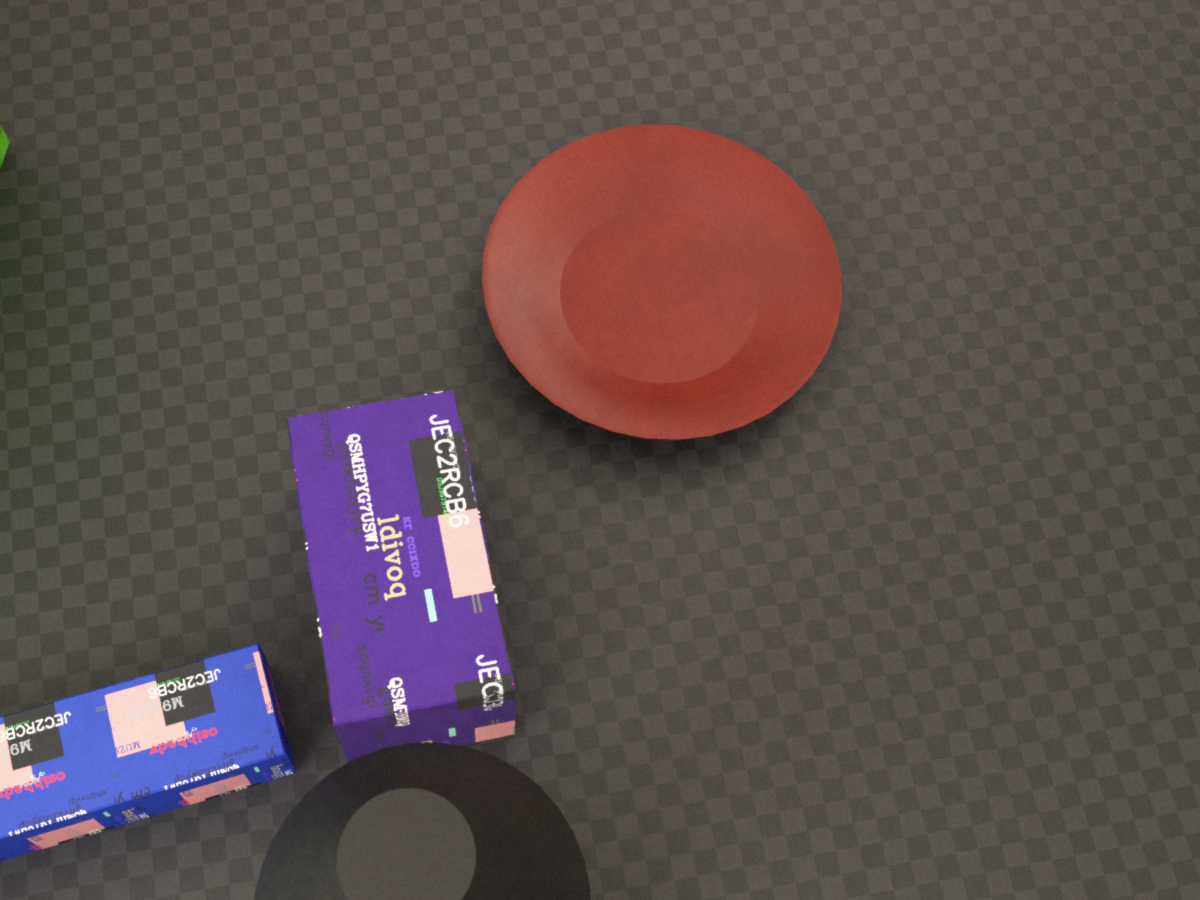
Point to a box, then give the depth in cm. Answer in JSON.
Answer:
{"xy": [401, 575], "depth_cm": 62.4}

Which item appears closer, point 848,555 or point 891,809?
point 891,809

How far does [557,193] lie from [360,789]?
0.418 meters

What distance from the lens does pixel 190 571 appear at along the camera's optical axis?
2.279 ft

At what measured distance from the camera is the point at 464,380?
73.9cm

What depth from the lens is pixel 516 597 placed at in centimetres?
69.8

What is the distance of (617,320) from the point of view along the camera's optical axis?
2.464ft

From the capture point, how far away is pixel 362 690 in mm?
605

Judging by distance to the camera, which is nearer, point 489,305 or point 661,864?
point 661,864

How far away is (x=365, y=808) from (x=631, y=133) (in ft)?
1.593

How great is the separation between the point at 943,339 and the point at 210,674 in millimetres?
369

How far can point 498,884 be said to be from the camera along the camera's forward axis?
37.8 cm

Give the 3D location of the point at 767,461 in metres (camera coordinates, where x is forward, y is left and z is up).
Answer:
(0.731, -0.076, -0.005)

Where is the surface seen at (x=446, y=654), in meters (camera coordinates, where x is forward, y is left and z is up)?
(0.612, 0.059, -0.078)

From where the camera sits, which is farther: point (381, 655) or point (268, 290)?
point (268, 290)

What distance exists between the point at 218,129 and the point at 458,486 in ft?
0.854

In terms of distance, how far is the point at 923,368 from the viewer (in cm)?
75.4

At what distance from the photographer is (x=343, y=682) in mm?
606
